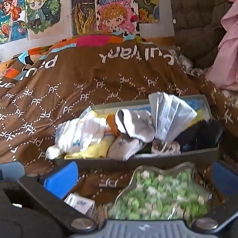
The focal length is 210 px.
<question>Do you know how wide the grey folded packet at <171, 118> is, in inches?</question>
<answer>approx. 3.6 in</answer>
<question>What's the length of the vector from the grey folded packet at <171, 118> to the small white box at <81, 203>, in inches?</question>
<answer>approx. 9.2 in</answer>
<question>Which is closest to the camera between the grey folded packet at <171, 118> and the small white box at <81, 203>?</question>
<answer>the small white box</answer>
